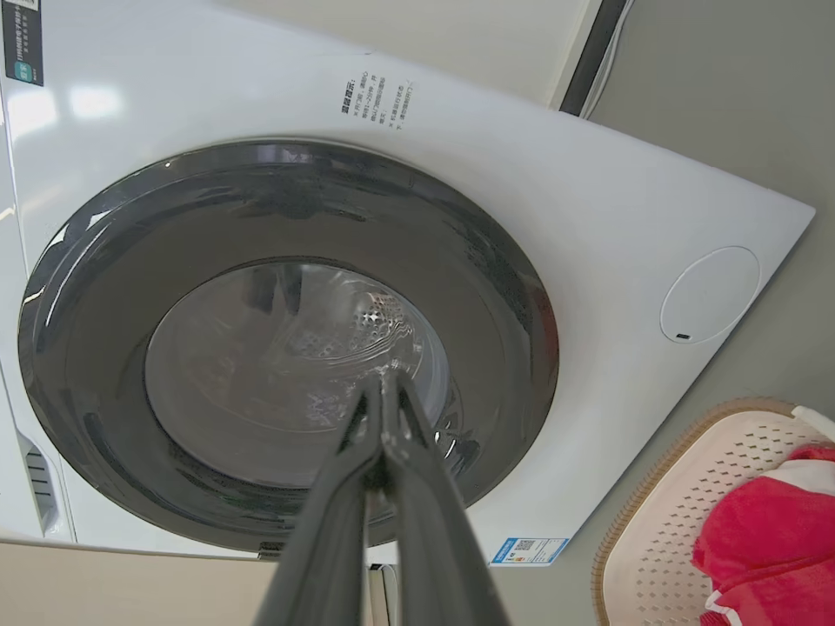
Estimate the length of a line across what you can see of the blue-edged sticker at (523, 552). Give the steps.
Real size ~ 8.8 cm
Opposite edges: (497, 552), (560, 552)
Apparent size = 560 - 497 = 63 px
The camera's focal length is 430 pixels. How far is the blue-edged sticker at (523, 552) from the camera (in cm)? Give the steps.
Distance from the camera = focal length * real size / apparent size = 430 * 8.8 / 63 = 60.1 cm
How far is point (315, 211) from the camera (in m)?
0.281
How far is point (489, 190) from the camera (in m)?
0.323
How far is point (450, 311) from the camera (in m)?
0.335
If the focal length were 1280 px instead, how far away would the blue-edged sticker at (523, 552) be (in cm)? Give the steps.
Distance from the camera = focal length * real size / apparent size = 1280 * 8.8 / 63 = 178.8 cm
